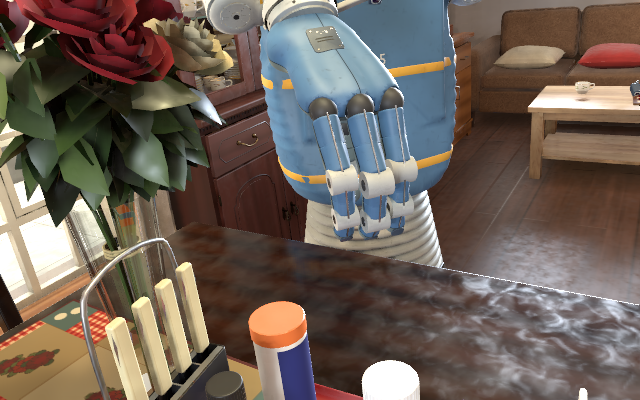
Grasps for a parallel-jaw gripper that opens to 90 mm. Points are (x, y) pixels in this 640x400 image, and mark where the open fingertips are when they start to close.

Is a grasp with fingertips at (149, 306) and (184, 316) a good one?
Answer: Yes

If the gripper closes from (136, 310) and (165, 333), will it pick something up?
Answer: No

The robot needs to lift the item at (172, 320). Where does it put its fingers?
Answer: [[150, 306], [188, 312]]

